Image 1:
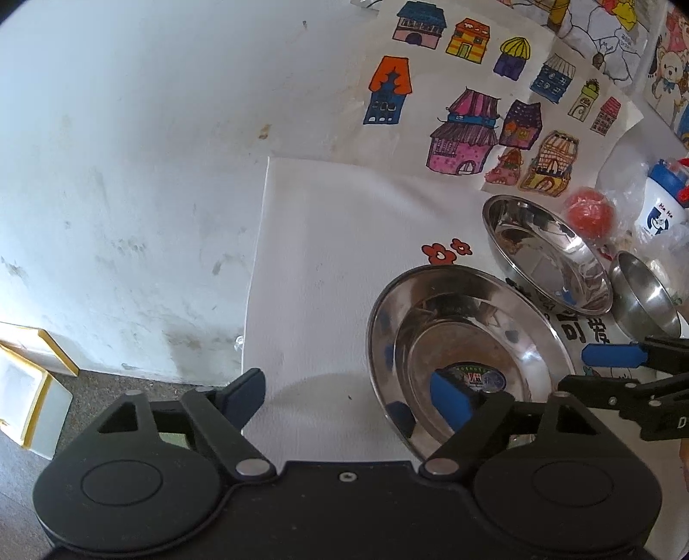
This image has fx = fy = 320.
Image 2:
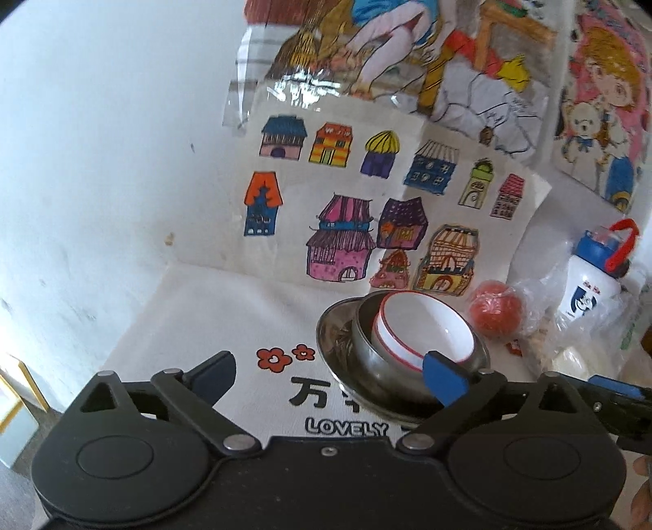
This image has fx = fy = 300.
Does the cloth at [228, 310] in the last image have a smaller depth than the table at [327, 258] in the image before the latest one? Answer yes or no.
No.

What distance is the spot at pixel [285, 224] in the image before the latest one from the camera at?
Approximately 252 mm.

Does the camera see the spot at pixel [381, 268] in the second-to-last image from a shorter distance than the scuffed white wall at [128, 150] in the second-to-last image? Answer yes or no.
Yes.

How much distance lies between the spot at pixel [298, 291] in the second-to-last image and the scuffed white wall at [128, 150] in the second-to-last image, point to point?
Approximately 281 mm.

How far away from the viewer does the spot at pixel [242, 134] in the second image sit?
Approximately 294 mm.

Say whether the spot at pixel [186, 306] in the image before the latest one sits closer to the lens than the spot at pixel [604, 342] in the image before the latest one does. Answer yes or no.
No.

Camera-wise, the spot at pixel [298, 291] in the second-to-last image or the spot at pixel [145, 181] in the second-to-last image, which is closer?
The spot at pixel [298, 291] in the second-to-last image.

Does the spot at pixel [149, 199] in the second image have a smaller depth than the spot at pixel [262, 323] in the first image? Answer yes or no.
No.

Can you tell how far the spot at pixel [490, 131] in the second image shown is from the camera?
Approximately 290 mm.

